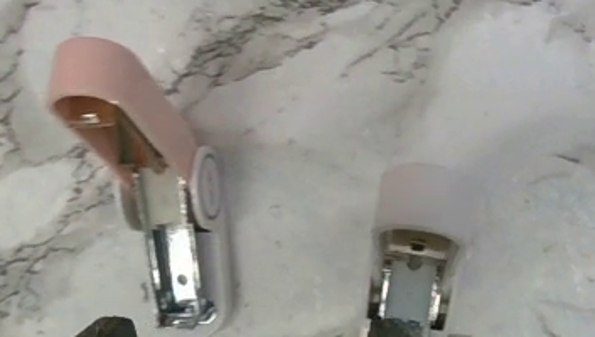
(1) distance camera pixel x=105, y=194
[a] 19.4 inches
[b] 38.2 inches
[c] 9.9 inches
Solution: [c]
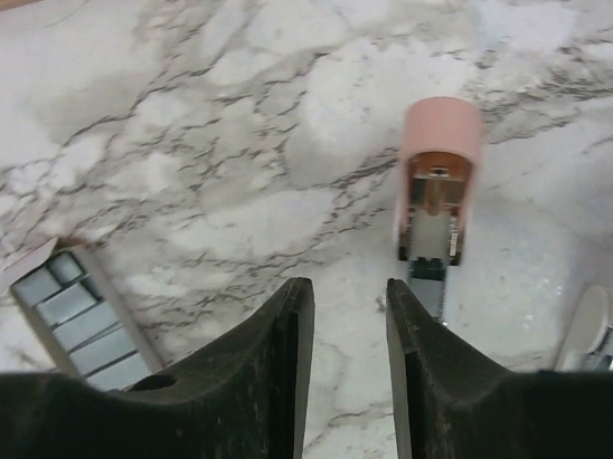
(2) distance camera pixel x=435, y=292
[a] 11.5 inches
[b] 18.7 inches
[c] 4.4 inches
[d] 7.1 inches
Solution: [d]
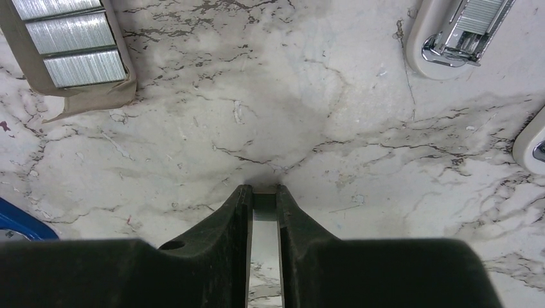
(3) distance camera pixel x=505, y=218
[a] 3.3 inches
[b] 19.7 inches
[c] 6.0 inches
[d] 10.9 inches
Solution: [c]
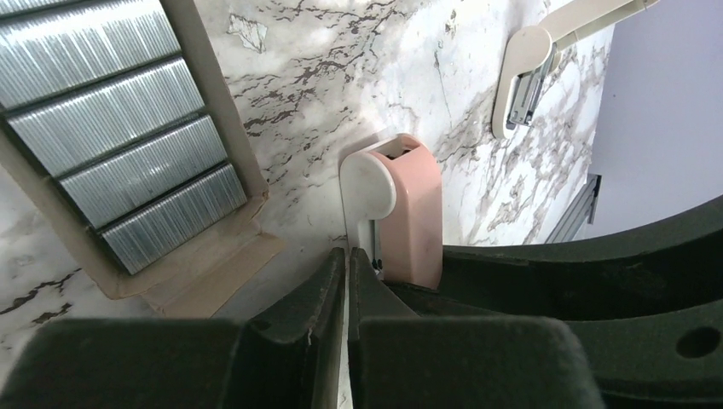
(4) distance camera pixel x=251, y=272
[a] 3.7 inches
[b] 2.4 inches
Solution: [a]
